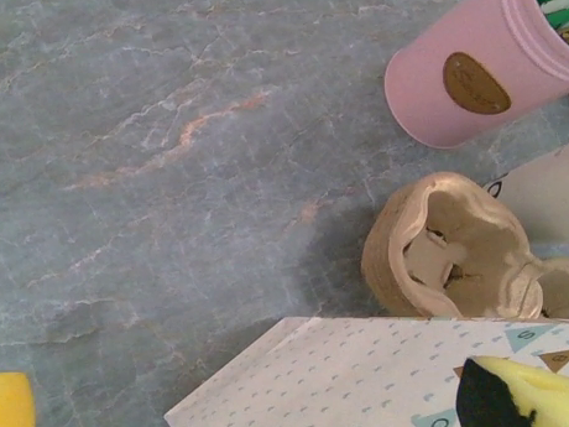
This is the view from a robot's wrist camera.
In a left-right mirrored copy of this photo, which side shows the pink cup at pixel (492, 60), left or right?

left

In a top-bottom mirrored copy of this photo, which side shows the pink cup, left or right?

right

